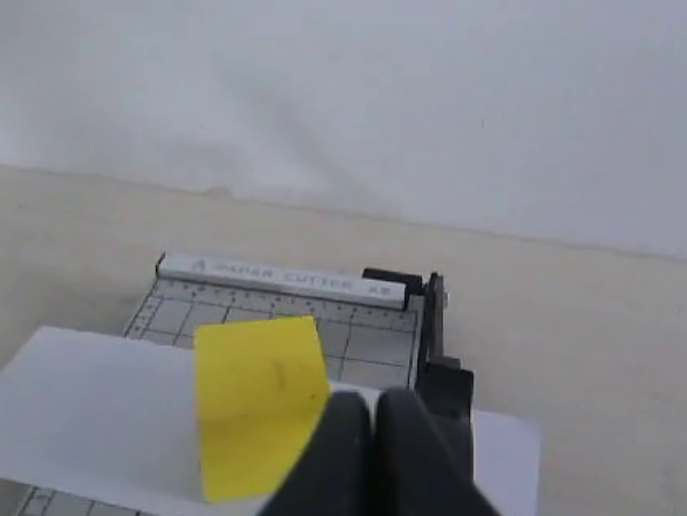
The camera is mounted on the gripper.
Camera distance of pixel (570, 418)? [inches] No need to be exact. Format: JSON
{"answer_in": 18}
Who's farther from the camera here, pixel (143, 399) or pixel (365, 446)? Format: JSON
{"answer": "pixel (143, 399)"}
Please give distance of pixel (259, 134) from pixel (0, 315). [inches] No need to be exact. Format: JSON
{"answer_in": 9}
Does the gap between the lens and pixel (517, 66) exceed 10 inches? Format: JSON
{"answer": true}
